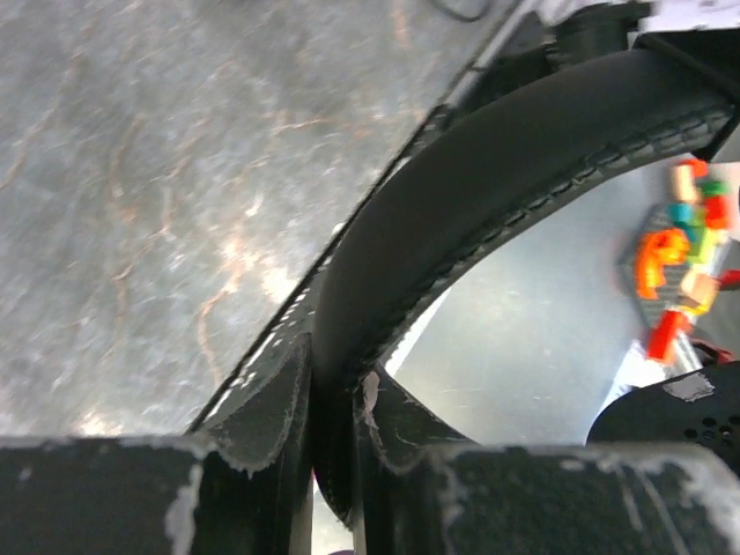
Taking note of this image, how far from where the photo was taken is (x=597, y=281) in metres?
0.674

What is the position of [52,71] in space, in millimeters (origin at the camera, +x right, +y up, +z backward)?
(-202, 131, -303)

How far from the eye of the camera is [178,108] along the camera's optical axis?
0.351 meters

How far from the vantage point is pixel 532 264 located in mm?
593

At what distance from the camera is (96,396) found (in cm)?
33.1

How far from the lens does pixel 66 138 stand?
310mm

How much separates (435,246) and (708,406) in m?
0.154

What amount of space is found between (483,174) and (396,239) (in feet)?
0.059

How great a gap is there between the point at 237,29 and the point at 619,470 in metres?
0.411

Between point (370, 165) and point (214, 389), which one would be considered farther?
point (370, 165)

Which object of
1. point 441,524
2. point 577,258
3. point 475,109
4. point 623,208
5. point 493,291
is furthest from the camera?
point 623,208

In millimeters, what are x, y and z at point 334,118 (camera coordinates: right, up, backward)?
(-31, 136, -427)

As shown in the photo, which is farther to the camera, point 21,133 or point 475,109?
point 475,109

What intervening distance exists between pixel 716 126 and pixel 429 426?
0.195ft

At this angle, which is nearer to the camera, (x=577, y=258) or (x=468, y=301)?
(x=468, y=301)

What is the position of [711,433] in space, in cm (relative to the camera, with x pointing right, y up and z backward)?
(11.6, -5.3, -17.5)

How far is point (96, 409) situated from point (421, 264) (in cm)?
33.2

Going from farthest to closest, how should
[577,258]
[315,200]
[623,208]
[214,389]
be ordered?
[623,208] → [577,258] → [315,200] → [214,389]

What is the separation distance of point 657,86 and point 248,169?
0.343 m

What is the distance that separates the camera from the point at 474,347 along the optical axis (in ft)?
1.784

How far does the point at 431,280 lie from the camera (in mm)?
80

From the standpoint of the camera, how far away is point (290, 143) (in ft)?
1.327

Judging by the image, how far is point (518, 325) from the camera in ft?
1.919
